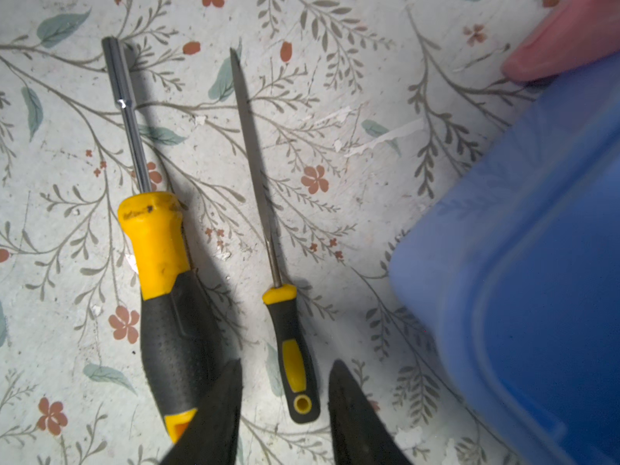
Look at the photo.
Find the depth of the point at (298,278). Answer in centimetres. Approx. 13.4 centimetres
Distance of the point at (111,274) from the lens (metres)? Approx. 0.130 metres
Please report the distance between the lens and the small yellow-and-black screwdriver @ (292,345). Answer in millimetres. Approx. 122 millimetres
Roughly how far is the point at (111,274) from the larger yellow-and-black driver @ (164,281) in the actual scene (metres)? Approx. 0.049 metres
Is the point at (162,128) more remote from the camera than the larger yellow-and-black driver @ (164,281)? Yes
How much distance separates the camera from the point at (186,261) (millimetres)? Approx. 118 millimetres
